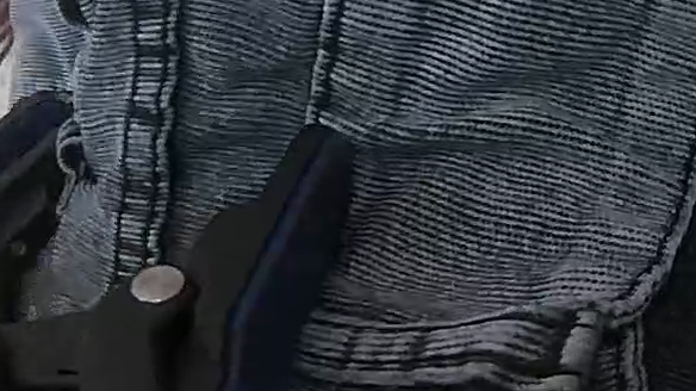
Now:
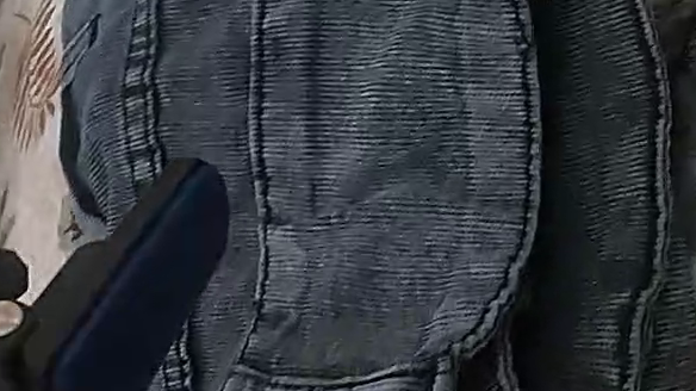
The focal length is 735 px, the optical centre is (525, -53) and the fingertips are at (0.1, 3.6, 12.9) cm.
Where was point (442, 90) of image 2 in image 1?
out of view
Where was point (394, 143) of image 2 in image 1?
[540, 49]
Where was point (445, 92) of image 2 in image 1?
[629, 0]
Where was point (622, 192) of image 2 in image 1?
out of view
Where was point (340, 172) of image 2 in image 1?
[449, 67]
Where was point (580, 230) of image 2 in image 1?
out of view
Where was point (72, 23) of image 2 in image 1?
out of view
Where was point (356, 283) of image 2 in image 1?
[442, 211]
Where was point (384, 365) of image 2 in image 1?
[478, 314]
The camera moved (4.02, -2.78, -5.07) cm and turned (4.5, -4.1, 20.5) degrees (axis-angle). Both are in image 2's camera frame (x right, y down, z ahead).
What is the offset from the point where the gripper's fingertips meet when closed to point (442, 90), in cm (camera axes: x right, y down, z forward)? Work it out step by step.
Match in image 1: out of view, so can't triangulate
Depth by eye ≈ 15.8 cm
Right of the camera = (x - centre x) × depth / focal length = (442 - 525) × 15.8 / 735 = -1.8 cm
Down from the camera = (y - centre y) × depth / focal length = (90 - (-53)) × 15.8 / 735 = 3.1 cm
Offset = (right, down, depth) - fingertips = (-1.8, 3.1, 15.8) - (0.1, 3.6, 12.9) = (-1.9, -0.5, 2.9) cm
Would closing now pinch that exact spot? no
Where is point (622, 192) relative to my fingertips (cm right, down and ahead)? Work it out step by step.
Match in image 1: out of view, so can't triangulate
Depth by eye ≈ 14.3 cm
Right of the camera ≈ 2.0 cm
Down from the camera ≈ 5.0 cm
Offset = (right, down, depth) - fingertips = (2.0, 5.0, 14.3) - (0.1, 3.6, 12.9) = (1.9, 1.4, 1.4) cm
Would closing now pinch that exact spot? maybe
